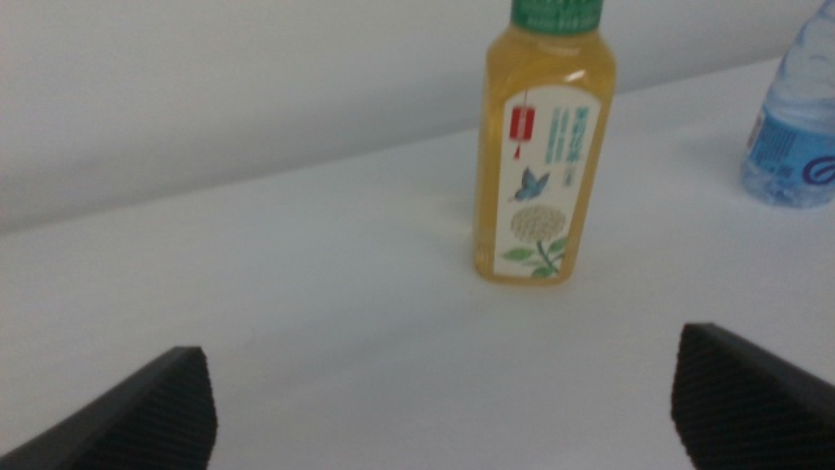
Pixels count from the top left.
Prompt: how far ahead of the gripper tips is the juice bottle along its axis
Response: 0.182 metres

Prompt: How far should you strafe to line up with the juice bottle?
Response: Right 0.058 metres

